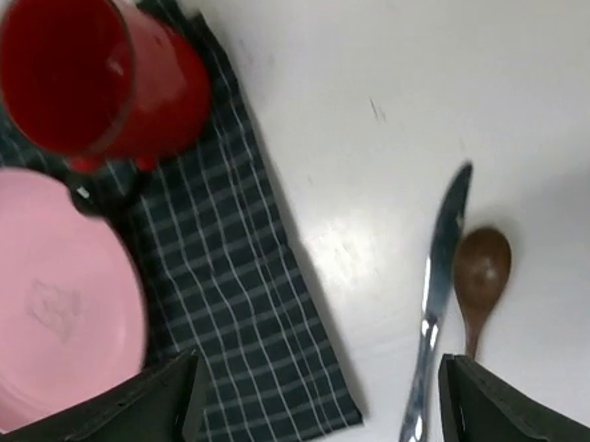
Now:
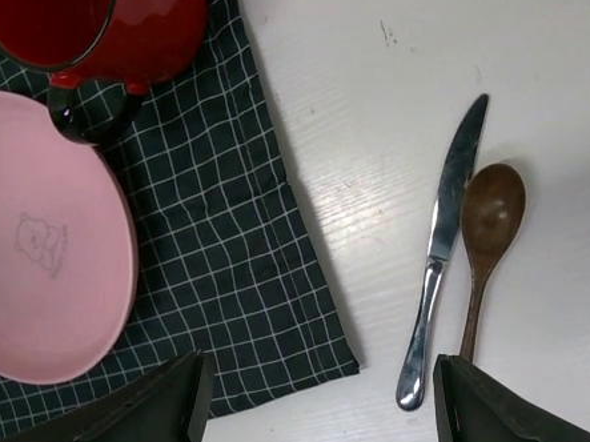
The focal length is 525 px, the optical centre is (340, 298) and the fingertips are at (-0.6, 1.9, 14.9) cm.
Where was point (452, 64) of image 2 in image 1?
[437, 135]
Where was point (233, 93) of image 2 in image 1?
[236, 165]
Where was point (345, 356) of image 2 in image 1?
[348, 406]
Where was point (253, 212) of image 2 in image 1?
[256, 272]
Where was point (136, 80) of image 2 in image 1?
[146, 159]
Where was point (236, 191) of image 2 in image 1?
[239, 253]
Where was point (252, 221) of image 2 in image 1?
[255, 281]
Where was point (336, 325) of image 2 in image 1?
[338, 377]
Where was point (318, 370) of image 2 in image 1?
[323, 421]
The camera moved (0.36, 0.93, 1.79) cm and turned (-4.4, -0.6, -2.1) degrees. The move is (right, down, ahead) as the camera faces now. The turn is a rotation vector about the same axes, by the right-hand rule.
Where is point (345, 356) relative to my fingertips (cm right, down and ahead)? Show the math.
Match in image 1: (348, 406)
Lens distortion: small, but there's too little parallax to triangulate reliably
Depth by eye ≈ 32.2 cm
Right of the camera = (x − centre x) × depth ÷ focal length = (345 − 340) × 32.2 ÷ 525 = 0.3 cm
Down from the camera = (y − centre y) × depth ÷ focal length = (356 − 298) × 32.2 ÷ 525 = 3.6 cm
From the fingertips = (right, down, depth) − fingertips = (0.3, 3.6, 32.2) − (-0.6, 1.9, 14.9) = (0.9, 1.7, 17.3) cm
If I closed now, would that point be between the fingertips? no
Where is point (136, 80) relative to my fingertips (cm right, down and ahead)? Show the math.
Match in image 1: (146, 159)
Lens distortion: small
Without the rotation = (146, 159) rotated by (4.4, 0.6, 2.1) degrees = (154, 108)
Parallax in y = 108 − 80 = 28 px
Pixels from centre = 108 − 298 = -190 px
Depth = (focal length × move down − pixels from centre × move ahead) ÷ parallax = (525 × 0.93 − (-190) × 1.79) ÷ 28 = (488.25 − (-340.1)) ÷ 28 = 828.35 ÷ 28 = 29.6 cm
Right of the camera ≈ -11.7 cm
Down from the camera ≈ -12.4 cm
From the fingertips = (right, down, depth) − fingertips = (-11.7, -12.4, 29.6) − (-0.6, 1.9, 14.9) = (-11.1, -14.3, 14.7) cm
If I closed now, would that point be between the fingertips? no
